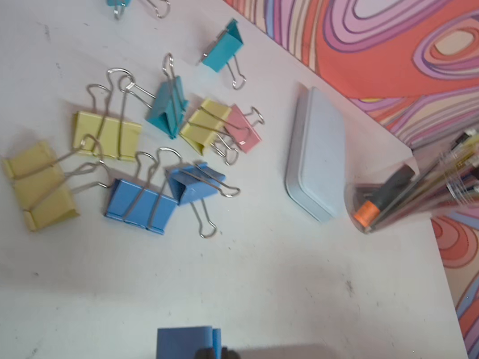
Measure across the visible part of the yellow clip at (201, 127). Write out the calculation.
True span: about 5.4 cm
Edges: (190, 145), (219, 103)
Apparent span = sqrt((219 - 190)^2 + (145 - 103)^2) = 51 px
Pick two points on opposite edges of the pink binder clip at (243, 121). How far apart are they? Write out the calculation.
True span: about 4.9 cm
Edges: (232, 106), (258, 142)
Apparent span = sqrt((258 - 232)^2 + (142 - 106)^2) = 44 px
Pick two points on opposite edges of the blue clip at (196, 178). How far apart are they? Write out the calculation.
True span: about 3.4 cm
Edges: (192, 164), (202, 198)
Apparent span = sqrt((202 - 192)^2 + (198 - 164)^2) = 35 px
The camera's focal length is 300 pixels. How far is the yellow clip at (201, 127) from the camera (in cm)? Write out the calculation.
Depth = focal length * true span / apparent span = 300 * 5.4 / 51 = 31.8 cm
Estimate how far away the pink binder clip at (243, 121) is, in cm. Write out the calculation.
Depth = focal length * true span / apparent span = 300 * 4.9 / 44 = 33.4 cm
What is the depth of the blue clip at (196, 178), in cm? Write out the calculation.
Depth = focal length * true span / apparent span = 300 * 3.4 / 35 = 29.1 cm
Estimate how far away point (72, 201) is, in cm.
20.8
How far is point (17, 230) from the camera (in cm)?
20.1
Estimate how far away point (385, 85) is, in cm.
63.3
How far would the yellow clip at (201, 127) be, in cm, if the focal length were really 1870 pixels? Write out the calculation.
Depth = focal length * true span / apparent span = 1870 * 5.4 / 51 = 198.0 cm
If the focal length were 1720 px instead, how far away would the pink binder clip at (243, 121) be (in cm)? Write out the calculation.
Depth = focal length * true span / apparent span = 1720 * 4.9 / 44 = 191.5 cm
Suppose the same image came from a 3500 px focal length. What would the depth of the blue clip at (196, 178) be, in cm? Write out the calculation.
Depth = focal length * true span / apparent span = 3500 * 3.4 / 35 = 340.0 cm
